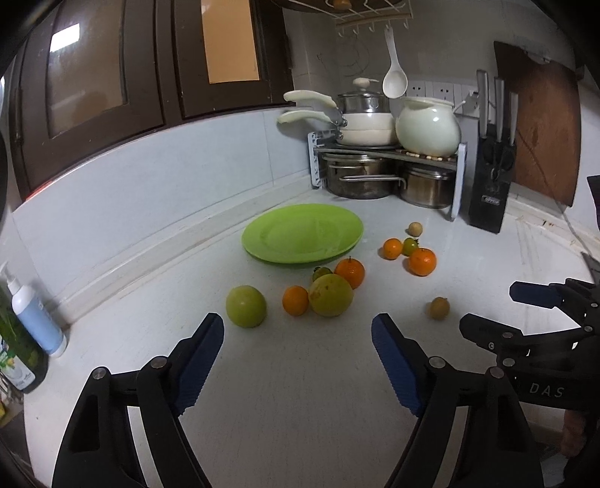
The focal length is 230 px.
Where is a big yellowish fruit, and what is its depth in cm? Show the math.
Position in the image: (244, 304)
Endpoints: (225, 306), (266, 306)
Size in pixels = 266 - 225 = 41 px
Physical size ≈ 4.7 cm
Distance from the camera = focal length · physical size / size in pixels = 230 · 4.7 / 41 = 26.4 cm
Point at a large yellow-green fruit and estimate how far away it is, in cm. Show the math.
Position in the image: (330, 294)
Endpoints: (314, 311), (345, 280)
Size in pixels = √((345 - 314)² + (311 - 280)²) = 44 px
Physical size ≈ 4.9 cm
Distance from the camera = focal length · physical size / size in pixels = 230 · 4.9 / 44 = 25.6 cm
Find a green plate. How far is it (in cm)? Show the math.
Position in the image: (309, 232)
Endpoints: (242, 236), (362, 230)
Size in pixels = √((362 - 242)² + (236 - 230)²) = 120 px
Physical size ≈ 22.1 cm
Distance from the camera = focal length · physical size / size in pixels = 230 · 22.1 / 120 = 42.4 cm
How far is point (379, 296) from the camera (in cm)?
28.3
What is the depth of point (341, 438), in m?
0.145
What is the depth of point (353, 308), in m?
0.273
